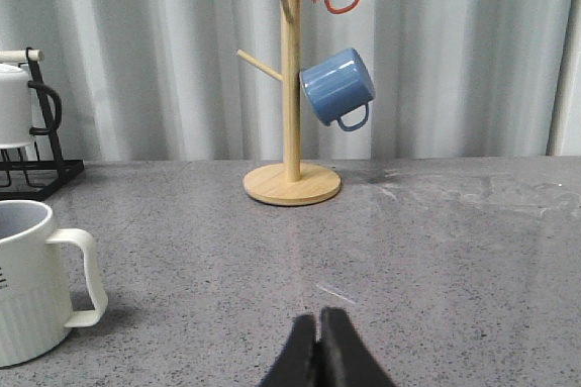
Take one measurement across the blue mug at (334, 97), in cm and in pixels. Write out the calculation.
True span ≈ 7.2 cm
Opposite edges: (313, 108), (370, 79)
Span in the image = √((370 - 313)² + (108 - 79)²) = 64 px
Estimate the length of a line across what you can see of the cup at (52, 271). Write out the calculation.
True span ≈ 9.9 cm
Opposite edges: (52, 210), (52, 348)
Span in the image = 348 - 210 = 138 px
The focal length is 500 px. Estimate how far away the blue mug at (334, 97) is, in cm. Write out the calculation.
Distance from the camera = focal length × true span / span in the image = 500 × 7.2 / 64 = 56.2 cm
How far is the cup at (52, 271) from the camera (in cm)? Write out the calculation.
Distance from the camera = focal length × true span / span in the image = 500 × 9.9 / 138 = 35.9 cm
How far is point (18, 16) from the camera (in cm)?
71.1
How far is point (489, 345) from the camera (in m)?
0.357
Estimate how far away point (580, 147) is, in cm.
74.4
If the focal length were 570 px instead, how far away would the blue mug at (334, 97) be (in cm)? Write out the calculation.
Distance from the camera = focal length × true span / span in the image = 570 × 7.2 / 64 = 64.1 cm
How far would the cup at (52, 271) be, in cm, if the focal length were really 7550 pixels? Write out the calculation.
Distance from the camera = focal length × true span / span in the image = 7550 × 9.9 / 138 = 541.6 cm
